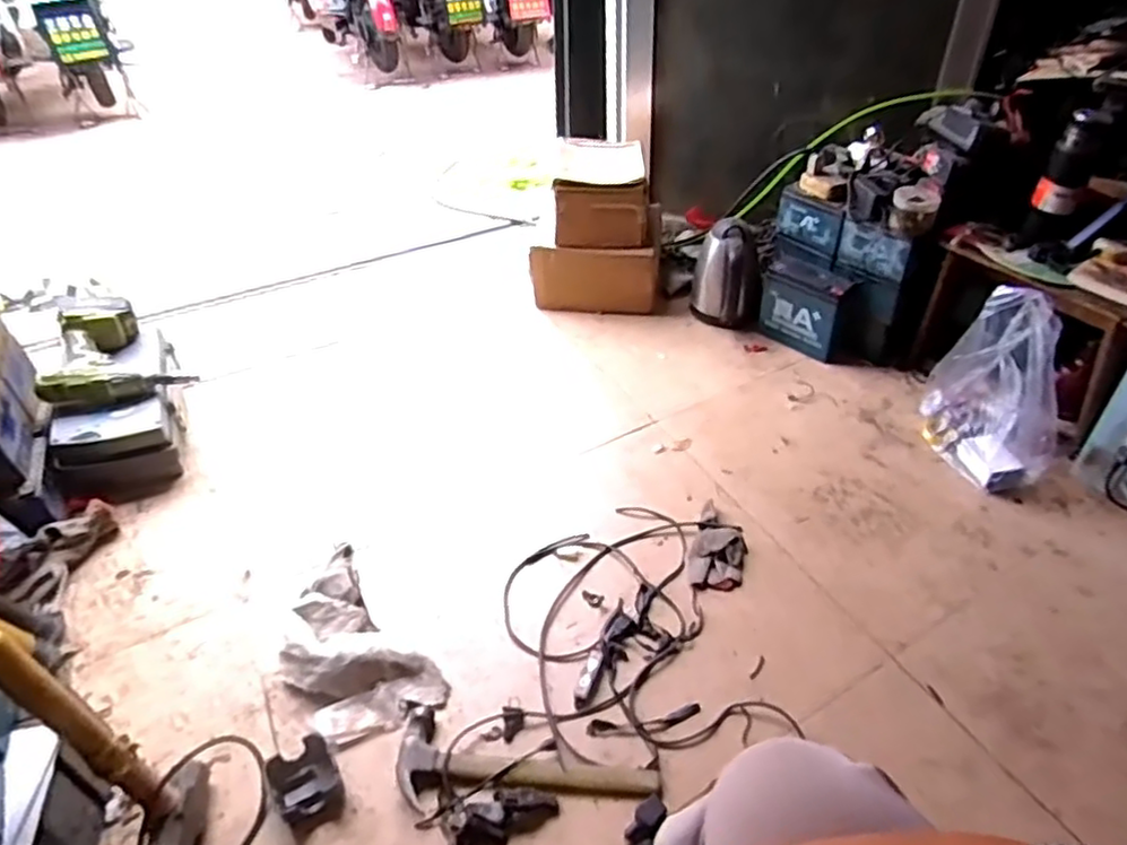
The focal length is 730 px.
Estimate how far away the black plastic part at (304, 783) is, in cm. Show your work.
Opposite edges: (303, 739), (340, 815)
Actual size ≈ 10.1 cm
Size in the image = √((340 − 303)² + (815 − 739)²) = 85 px
Depth = focal length × actual size / size in the image = 730 × 10.1 / 85 = 86.7 cm
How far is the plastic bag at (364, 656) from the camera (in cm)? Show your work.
Opposite edges: (335, 550), (446, 704)
Actual size ≈ 26.3 cm
Size in the image = √((446 − 335)² + (704 − 550)²) = 190 px
Depth = focal length × actual size / size in the image = 730 × 26.3 / 190 = 101.0 cm
